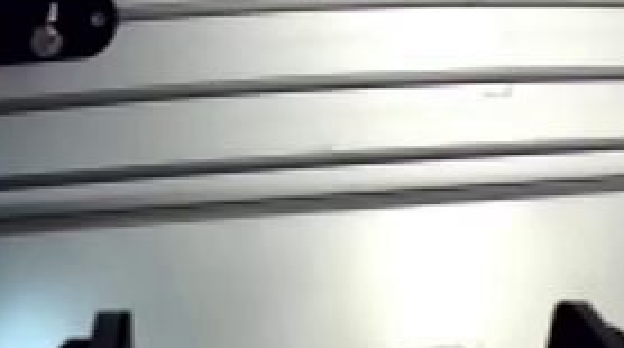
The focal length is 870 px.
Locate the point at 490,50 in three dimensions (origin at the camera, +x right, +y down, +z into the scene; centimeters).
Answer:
(11.5, -7.9, 54.2)

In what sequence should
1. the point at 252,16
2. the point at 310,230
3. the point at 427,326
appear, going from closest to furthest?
the point at 252,16, the point at 310,230, the point at 427,326

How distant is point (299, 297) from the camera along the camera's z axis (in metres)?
0.562

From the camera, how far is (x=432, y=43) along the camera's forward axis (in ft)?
1.754

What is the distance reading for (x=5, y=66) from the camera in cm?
48.6

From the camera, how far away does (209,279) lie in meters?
0.547

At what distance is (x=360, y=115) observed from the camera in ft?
1.779

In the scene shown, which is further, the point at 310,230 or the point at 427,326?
the point at 427,326

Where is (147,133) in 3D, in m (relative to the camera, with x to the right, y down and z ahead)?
(-0.101, -0.025, 0.524)

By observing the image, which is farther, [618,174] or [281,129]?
[618,174]

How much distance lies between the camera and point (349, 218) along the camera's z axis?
0.550m

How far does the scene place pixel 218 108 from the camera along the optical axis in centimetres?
52.7

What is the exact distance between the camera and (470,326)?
592 millimetres

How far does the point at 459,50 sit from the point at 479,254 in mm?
138

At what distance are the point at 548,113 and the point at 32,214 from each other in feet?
1.129

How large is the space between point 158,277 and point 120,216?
0.046m

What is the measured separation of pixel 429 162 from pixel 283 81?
0.111 metres

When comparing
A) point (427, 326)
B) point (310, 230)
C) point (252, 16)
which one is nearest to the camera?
point (252, 16)

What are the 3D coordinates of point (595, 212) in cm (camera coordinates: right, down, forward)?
(20.0, 2.4, 58.2)

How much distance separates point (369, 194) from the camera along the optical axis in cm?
56.0

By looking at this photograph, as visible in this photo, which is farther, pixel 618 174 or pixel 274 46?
pixel 618 174

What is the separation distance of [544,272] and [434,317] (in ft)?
0.279

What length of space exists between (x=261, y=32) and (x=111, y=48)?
0.091 meters
